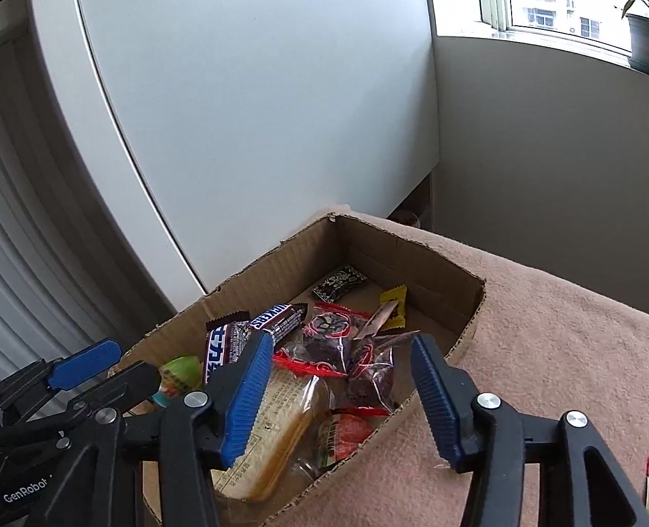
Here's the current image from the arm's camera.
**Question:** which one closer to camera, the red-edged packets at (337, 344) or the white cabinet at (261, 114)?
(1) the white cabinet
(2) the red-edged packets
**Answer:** 2

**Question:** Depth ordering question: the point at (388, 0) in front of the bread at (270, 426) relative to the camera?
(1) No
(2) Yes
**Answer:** 1

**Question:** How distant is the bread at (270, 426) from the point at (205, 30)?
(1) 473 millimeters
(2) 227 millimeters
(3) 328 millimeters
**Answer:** 3

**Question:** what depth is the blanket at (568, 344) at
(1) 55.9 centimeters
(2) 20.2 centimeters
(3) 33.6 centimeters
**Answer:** 2

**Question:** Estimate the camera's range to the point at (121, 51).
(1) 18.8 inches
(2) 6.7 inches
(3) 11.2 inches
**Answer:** 2

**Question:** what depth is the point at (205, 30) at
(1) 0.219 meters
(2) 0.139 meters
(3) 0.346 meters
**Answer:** 1

